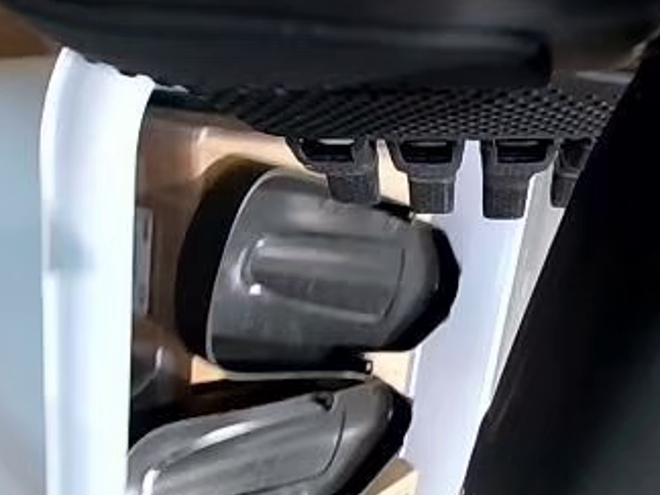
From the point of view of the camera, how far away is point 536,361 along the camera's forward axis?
0.208 feet

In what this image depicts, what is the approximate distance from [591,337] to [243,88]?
5.3cm

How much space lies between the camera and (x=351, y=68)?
0.069 metres

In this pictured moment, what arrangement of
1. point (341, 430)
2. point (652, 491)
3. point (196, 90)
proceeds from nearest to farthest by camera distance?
point (652, 491), point (196, 90), point (341, 430)

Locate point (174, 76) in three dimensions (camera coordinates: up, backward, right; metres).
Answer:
(0.019, -0.077, -0.017)

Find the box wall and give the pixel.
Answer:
(80, 357)

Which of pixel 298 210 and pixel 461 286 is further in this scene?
pixel 461 286

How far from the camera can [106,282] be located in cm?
30.6

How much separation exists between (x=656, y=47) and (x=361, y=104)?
0.050 metres

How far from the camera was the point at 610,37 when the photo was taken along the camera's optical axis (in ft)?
0.181

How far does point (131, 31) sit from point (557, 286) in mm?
50

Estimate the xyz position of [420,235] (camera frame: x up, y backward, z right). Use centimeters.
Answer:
(1.0, -55.6, 8.2)

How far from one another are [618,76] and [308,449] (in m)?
0.477

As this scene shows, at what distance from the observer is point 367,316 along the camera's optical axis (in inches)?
20.97

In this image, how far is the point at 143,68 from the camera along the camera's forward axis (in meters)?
0.076

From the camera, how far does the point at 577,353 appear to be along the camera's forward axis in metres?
0.058

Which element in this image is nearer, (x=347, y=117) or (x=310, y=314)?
(x=347, y=117)

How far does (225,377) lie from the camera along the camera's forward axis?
451 millimetres
